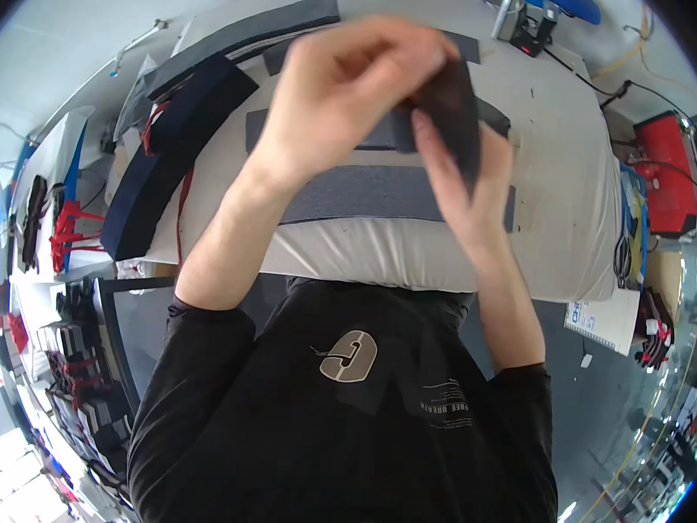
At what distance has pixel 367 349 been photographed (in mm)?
315

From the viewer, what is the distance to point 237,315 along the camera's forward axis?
288 mm

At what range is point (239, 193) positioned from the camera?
162 mm

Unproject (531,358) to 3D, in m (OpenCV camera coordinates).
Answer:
(0.216, 0.109, 0.245)

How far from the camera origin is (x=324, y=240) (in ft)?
1.561

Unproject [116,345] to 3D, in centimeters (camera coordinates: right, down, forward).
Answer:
(-80.7, 28.5, 63.9)

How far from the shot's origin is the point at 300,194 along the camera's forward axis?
46.0cm

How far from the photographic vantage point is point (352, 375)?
0.263 meters

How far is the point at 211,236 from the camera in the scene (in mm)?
197

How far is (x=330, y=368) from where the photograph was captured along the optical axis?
26.7cm

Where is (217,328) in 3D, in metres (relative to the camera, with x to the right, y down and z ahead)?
(-0.135, 0.069, 0.250)

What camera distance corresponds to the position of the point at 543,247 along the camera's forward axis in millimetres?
442
